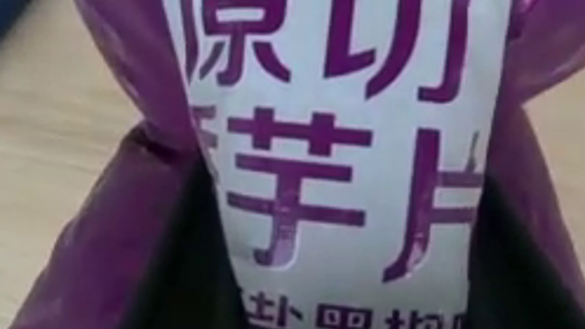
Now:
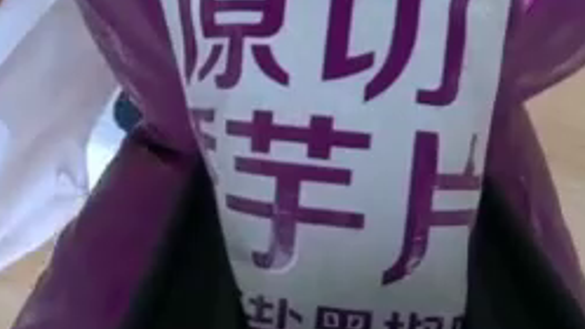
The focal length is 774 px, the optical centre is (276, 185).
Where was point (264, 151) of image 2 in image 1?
moved
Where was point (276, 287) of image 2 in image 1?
moved
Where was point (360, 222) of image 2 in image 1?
moved
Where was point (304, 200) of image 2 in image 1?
moved
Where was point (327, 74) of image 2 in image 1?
moved
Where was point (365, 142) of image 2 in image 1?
moved
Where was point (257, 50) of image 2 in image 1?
moved
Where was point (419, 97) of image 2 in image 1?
moved
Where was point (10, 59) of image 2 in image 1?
out of view
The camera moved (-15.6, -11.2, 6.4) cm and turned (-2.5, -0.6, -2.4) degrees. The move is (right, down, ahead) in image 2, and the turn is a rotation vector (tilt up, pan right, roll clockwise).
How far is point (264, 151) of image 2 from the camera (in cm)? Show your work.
In image 1: it moved, so can't triangulate
Depth by eye ≈ 8.0 cm
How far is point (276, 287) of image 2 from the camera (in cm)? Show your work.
In image 1: it moved, so can't triangulate
Depth by eye ≈ 8.3 cm
